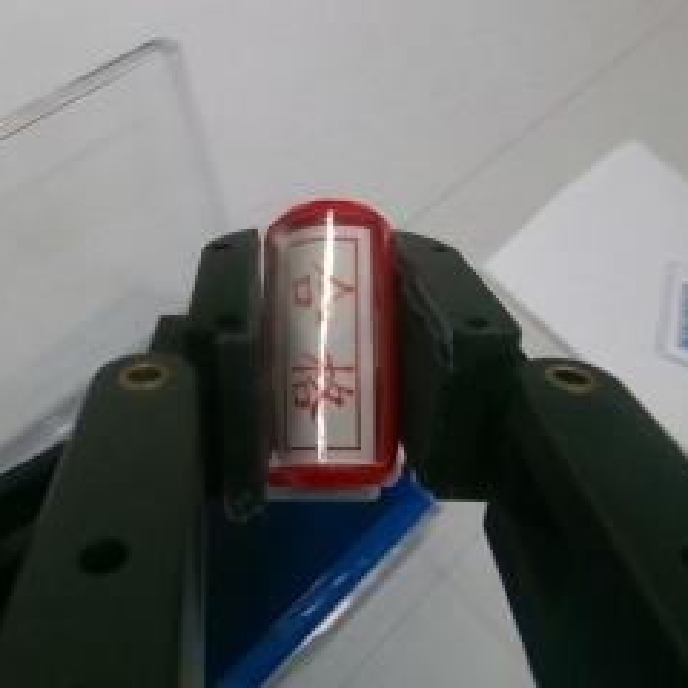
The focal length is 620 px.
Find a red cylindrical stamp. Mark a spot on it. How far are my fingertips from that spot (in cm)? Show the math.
Where the fingertips would meet: at (308, 317), depth: about 10.8 cm
Red cylindrical stamp: at (328, 282), depth: about 10.3 cm
Forward = object depth - fingertip depth = 10.3 - 10.8 = -0.5 cm
Right of the fingertips: about 0.3 cm
Down from the fingertips: about -0.6 cm
Total distance = sqrt(forward^2 + right^2 + down^2) = sqrt((-0.5)^2 + 0.3^2 + (-0.6)^2) = 0.8 cm
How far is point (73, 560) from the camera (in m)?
0.05
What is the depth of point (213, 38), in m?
0.27
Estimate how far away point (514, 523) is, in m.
0.08
